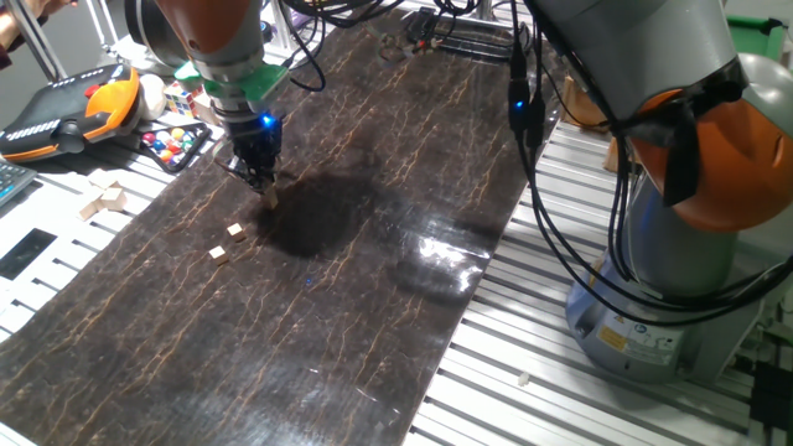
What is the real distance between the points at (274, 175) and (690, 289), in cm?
66.2
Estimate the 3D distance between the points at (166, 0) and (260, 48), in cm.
13.7
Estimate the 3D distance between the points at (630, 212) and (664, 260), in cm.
7.1
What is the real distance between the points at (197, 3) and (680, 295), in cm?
64.8
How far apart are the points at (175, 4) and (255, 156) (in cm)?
28.4
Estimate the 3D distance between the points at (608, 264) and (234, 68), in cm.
54.3
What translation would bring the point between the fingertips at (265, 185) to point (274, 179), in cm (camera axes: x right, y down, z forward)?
1.5, -1.1, 0.2
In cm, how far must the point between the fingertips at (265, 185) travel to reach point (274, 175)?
2.4
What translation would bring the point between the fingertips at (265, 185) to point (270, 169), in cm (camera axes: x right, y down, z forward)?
1.2, -2.7, -1.5
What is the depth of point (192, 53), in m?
0.739
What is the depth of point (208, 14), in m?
0.673
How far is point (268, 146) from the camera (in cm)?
92.9
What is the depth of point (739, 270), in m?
0.648
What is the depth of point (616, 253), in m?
0.694
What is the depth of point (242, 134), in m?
0.855
